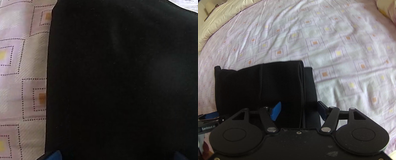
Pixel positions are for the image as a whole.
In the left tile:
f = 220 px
Straight-line distance, the black pants seen at column 148, row 83 to the spot at column 179, row 96: 1.0 inches.
Comparing the spot at column 11, row 65 with the spot at column 112, row 44, the object at greater depth is the spot at column 11, row 65.
The distance from the camera to the black pants seen at column 148, row 83 is 5.9 inches.
The segment joining the spot at column 11, row 65 and the spot at column 0, row 118 has a length of 1.9 inches.
